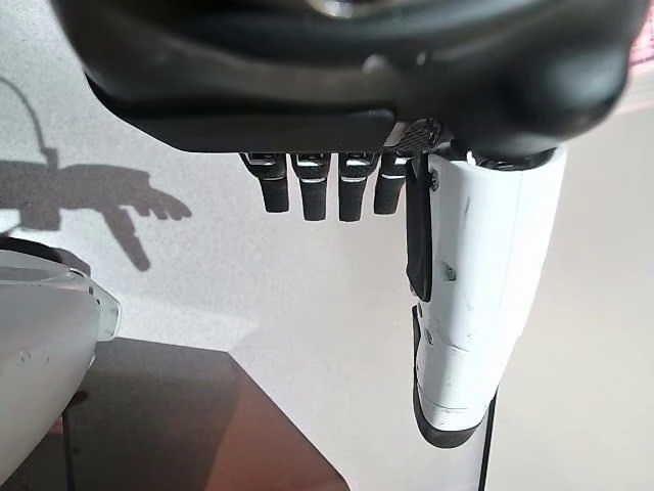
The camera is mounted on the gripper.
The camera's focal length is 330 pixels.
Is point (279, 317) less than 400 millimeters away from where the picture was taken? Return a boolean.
false
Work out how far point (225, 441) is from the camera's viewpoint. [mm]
363 millimeters
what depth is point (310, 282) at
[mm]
821 millimeters
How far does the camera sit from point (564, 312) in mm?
1514 millimeters
